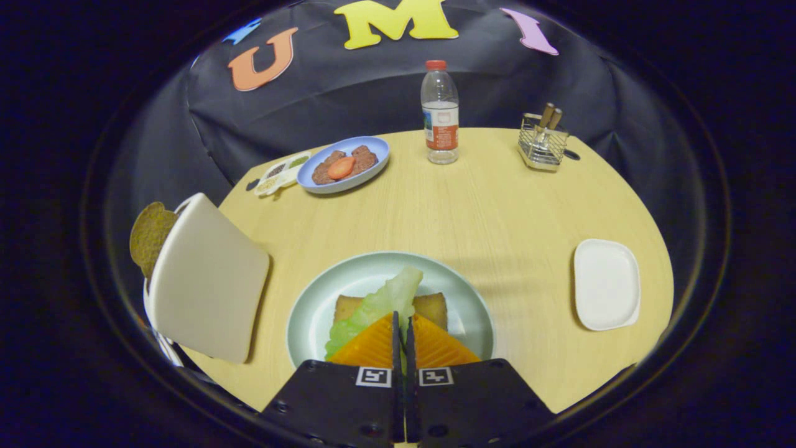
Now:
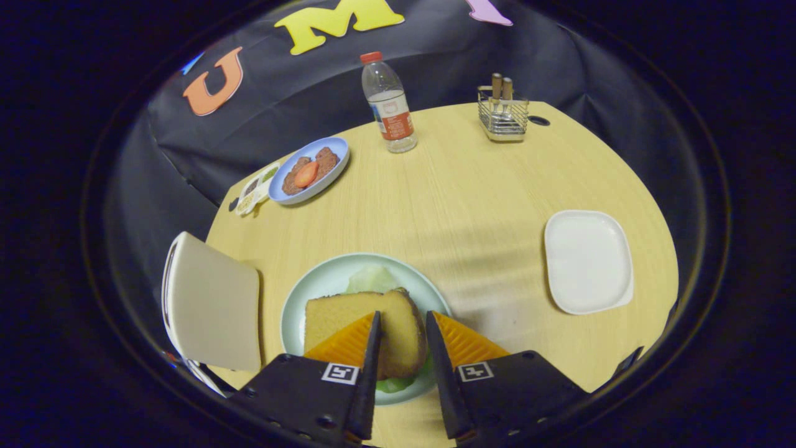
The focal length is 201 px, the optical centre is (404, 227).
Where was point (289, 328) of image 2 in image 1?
[298, 319]
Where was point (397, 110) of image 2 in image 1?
[449, 121]
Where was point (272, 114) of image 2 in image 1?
[312, 104]
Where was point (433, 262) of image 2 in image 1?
[471, 272]
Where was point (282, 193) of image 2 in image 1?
[311, 181]
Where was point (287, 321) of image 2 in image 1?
[298, 312]
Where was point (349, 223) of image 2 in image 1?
[384, 222]
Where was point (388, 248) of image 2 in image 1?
[426, 252]
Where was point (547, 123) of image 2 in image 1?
[577, 158]
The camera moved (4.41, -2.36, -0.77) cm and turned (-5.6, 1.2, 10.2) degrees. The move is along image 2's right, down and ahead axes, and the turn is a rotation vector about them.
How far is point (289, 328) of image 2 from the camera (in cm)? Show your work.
Same point in image 1: (298, 319)
Lens distortion: too large to triangulate
Depth by eye ~ 18.1 cm
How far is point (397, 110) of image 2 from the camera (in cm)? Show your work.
Same point in image 1: (449, 121)
Lens distortion: too large to triangulate
Depth by eye ~ 27.8 cm
